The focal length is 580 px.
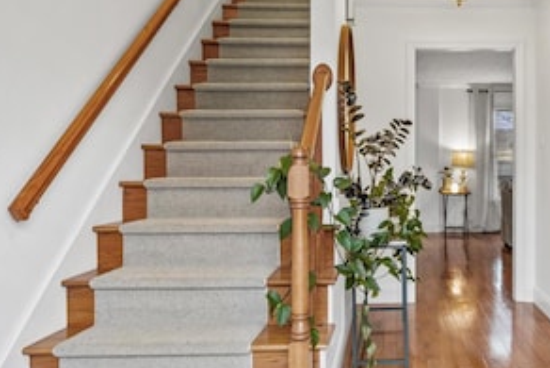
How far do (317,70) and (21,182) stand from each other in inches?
48.4

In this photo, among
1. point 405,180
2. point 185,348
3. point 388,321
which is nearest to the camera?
point 185,348

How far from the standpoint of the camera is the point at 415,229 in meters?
2.99

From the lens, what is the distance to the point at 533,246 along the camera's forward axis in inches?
164

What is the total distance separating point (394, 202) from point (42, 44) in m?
1.73

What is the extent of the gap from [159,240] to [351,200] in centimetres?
88

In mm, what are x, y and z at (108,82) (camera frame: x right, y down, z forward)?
(-730, -467, 2845)

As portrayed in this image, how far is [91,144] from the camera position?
2905 millimetres

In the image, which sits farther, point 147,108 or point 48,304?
point 147,108

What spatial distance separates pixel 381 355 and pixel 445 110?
6.39 metres

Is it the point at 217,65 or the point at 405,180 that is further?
the point at 217,65

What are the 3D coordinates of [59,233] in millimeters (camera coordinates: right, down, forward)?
(-870, 203, 2667)

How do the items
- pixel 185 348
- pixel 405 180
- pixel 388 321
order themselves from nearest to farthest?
pixel 185 348, pixel 405 180, pixel 388 321

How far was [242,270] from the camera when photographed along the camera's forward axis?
8.33 feet

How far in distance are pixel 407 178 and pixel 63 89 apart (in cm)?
167

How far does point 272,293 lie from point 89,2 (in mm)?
1625

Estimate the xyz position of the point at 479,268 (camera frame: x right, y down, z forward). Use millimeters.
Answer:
(2114, 884, 5679)

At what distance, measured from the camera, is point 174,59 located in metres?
3.75

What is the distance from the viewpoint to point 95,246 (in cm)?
290

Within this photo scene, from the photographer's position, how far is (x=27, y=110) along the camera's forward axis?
244 cm

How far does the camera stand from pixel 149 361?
7.50ft

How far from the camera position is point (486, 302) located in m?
4.27

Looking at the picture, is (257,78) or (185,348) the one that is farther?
(257,78)
